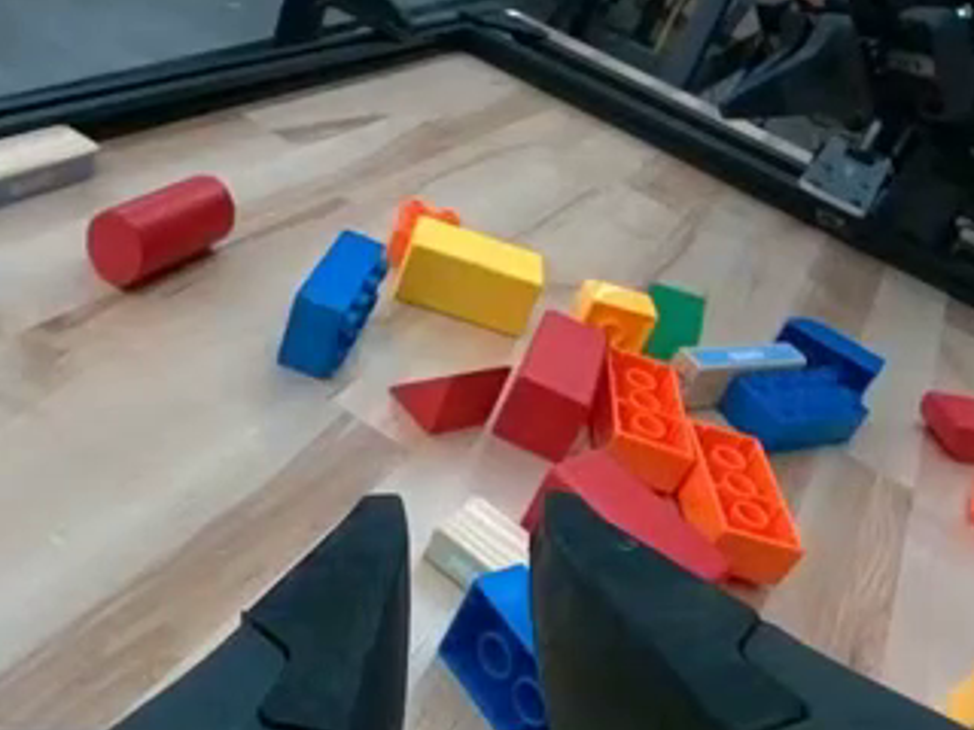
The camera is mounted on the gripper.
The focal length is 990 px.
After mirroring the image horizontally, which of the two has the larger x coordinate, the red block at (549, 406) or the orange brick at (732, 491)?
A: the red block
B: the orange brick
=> A
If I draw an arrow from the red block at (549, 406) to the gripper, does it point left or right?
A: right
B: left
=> B
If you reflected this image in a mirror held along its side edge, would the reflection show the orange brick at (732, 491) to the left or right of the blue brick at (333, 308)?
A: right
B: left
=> B
